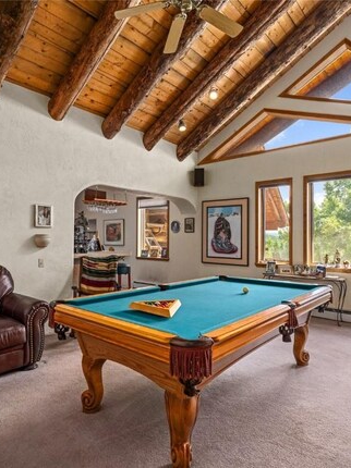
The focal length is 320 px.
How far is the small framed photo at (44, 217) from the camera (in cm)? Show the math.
Edges: (43, 204), (43, 228)
True size ≈ 32.6 cm
Size in pixels = 228 - 204 = 24 px
Distance = focal length · true size / size in pixels = 320 · 32.6 / 24 = 434.7 cm
